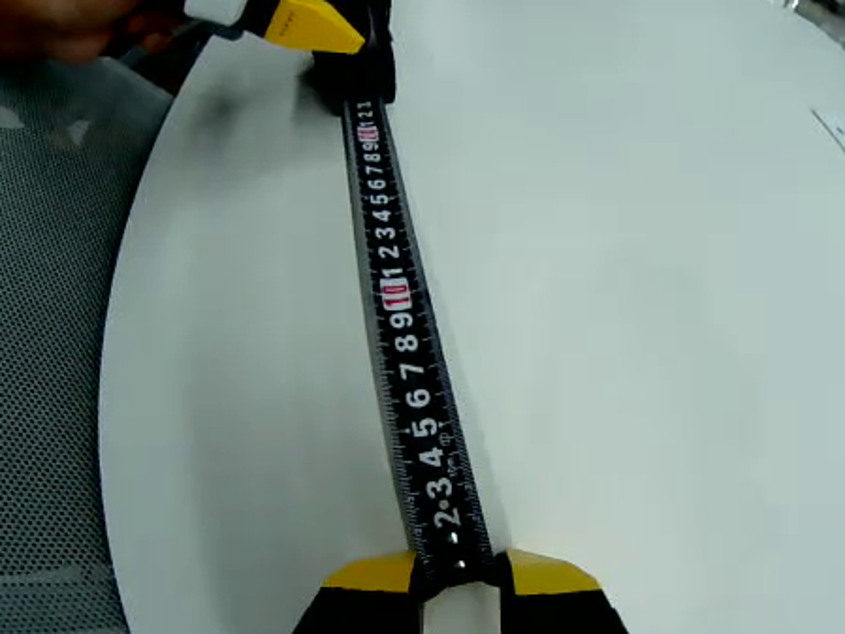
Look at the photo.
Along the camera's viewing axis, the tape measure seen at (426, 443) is 12.8 centimeters out.
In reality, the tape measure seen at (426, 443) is 2.4 centimeters wide.
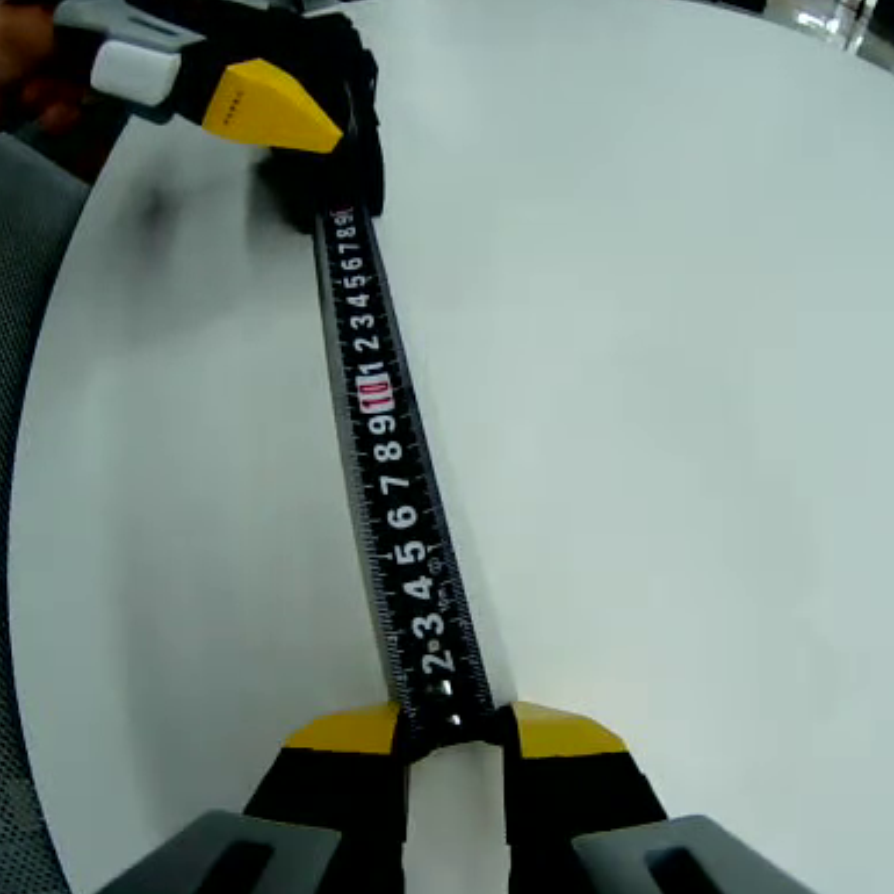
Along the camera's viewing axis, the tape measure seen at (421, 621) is 12.4 centimeters out.
